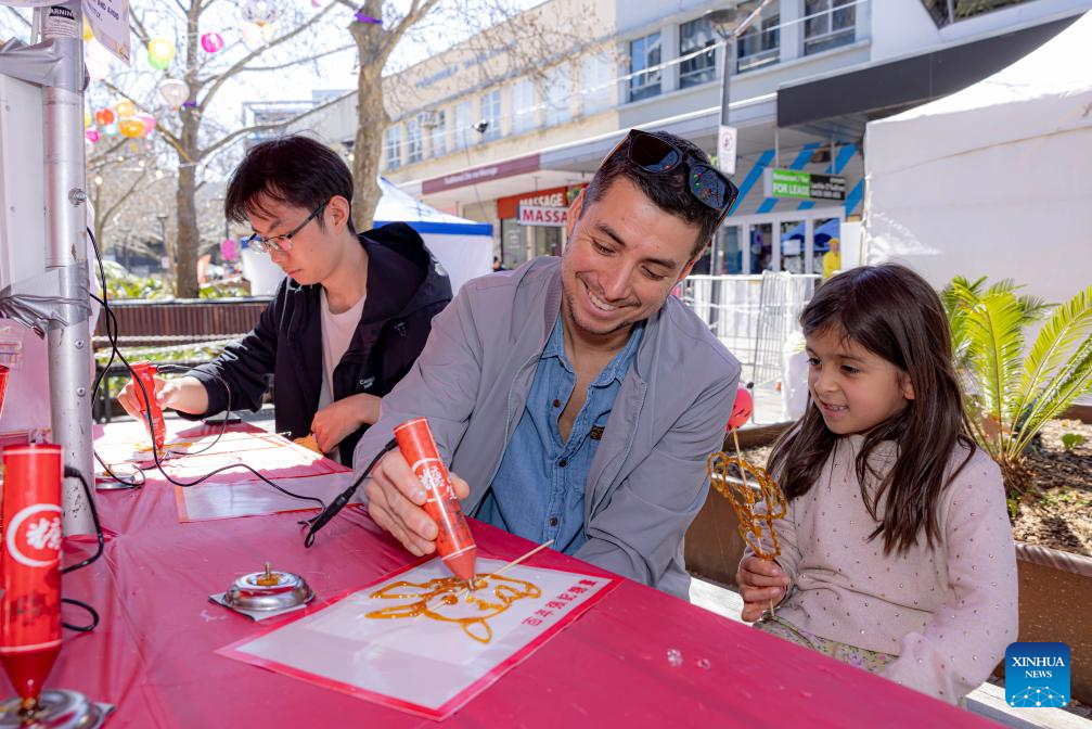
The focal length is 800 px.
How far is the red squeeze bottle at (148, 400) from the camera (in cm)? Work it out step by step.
Edges: (142, 361), (156, 449)
True span ≈ 27.5 cm
Span in pixels = √((156 − 142)² + (449 − 361)²) = 89 px
Depth = focal length × true span / span in pixels = 800 × 27.5 / 89 = 247.2 cm
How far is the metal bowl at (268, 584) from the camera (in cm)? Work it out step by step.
Edges: (225, 593), (312, 593)
True span ≈ 14.0 cm
Span in pixels = 312 − 225 = 87 px
Depth = focal length × true span / span in pixels = 800 × 14.0 / 87 = 128.7 cm
